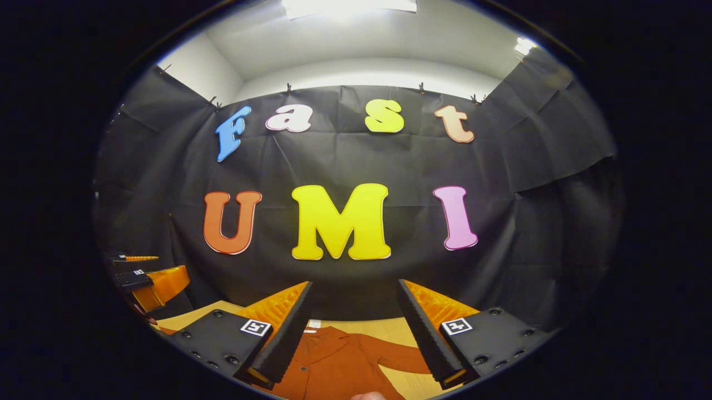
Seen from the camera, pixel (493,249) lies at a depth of 61.4 cm.
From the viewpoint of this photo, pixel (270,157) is 70.3 cm away.
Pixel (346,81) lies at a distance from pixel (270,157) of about 83.6 cm.
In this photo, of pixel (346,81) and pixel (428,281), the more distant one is pixel (346,81).
